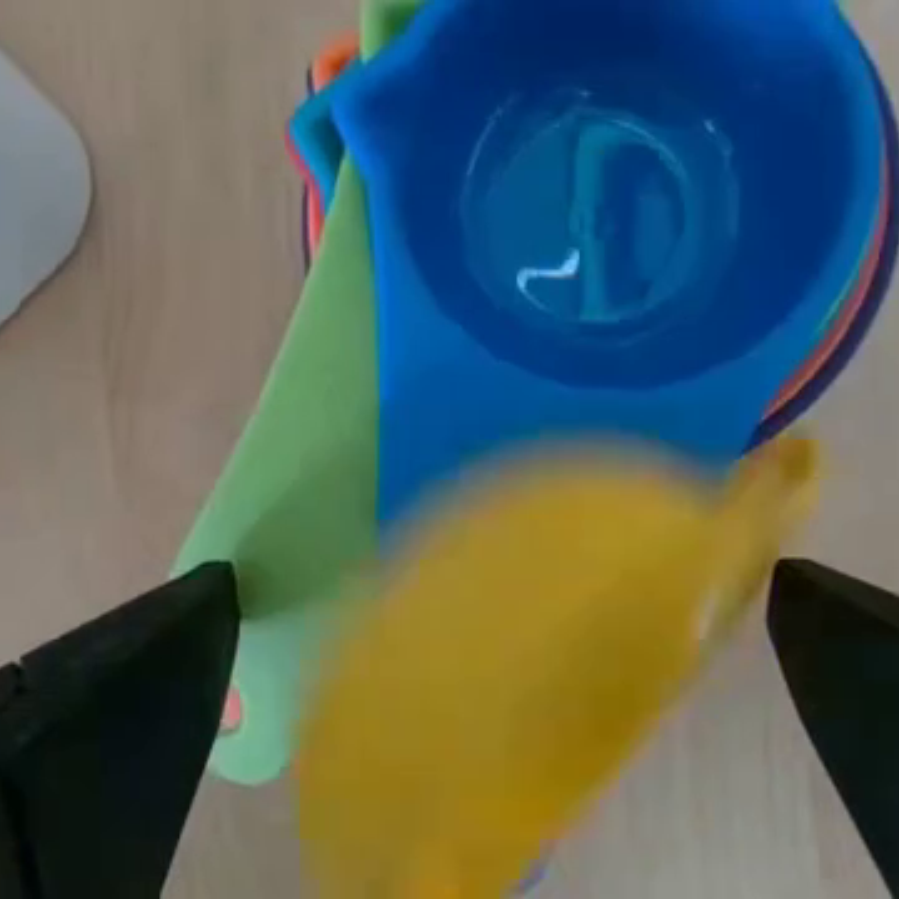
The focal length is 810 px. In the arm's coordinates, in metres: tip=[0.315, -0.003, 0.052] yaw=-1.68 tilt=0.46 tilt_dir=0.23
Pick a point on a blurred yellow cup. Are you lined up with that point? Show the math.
Blurred yellow cup: pixel (520, 660)
Spot straight below the gripper: (501, 593)
Offset right in the image ≈ 0.004 m
Offset up in the image ≈ -0.006 m
Image right, in the arm's axes = (cos(yaw), sin(yaw)) = (cos(-1.68), sin(-1.68)) = (-0.109, -0.994)
Image up, in the arm's axes = (-sin(yaw), cos(yaw)) = (0.994, -0.109)
Move = offset right · image right + offset up · image up = 0.004 · (-0.109, -0.994) + (-0.006) · (0.994, -0.109) = (-0.006, -0.003) m
New position = tip + move = (0.315, -0.003) + (-0.006, -0.003) = (0.309, -0.006) m
Distance to move = √((-0.006)² + (-0.003)²) = 0.007 m
Lined up (within 0.02 m)? 0.007 < 0.02, so yes
